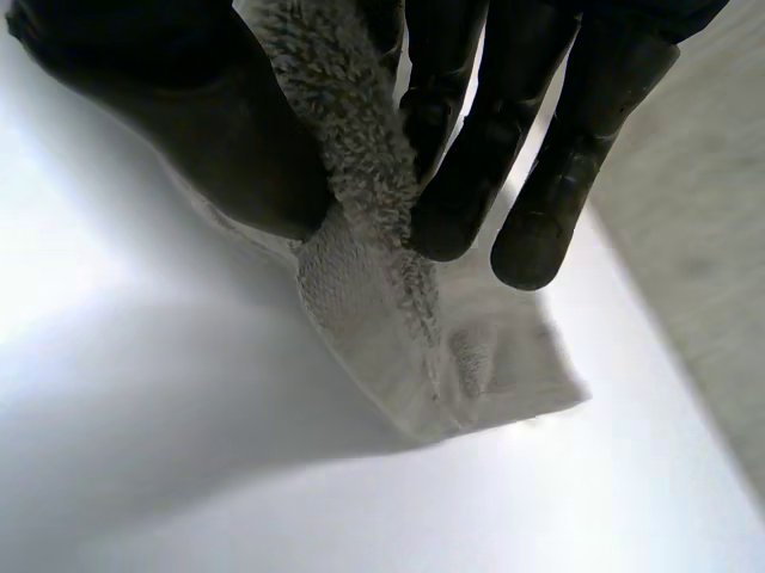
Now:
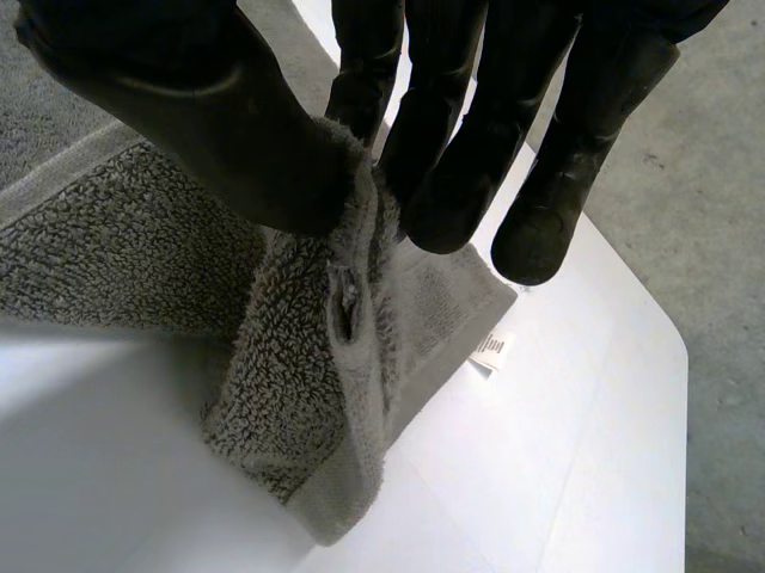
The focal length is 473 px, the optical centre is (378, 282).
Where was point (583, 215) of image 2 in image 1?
[732, 467]
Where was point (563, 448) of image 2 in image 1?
out of view
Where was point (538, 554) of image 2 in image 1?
out of view
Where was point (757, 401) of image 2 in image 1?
out of view
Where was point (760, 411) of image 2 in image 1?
out of view
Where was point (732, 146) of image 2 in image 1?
out of view
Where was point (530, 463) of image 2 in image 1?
out of view
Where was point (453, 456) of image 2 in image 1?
out of view
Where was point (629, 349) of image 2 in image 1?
out of view
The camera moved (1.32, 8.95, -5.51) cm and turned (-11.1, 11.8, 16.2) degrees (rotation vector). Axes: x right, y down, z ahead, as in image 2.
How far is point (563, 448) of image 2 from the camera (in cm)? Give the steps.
Same point in image 1: out of view, so can't triangulate
Estimated depth ≈ 32.7 cm
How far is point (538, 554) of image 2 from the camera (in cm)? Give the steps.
Same point in image 1: out of view, so can't triangulate
Estimated depth ≈ 26.1 cm
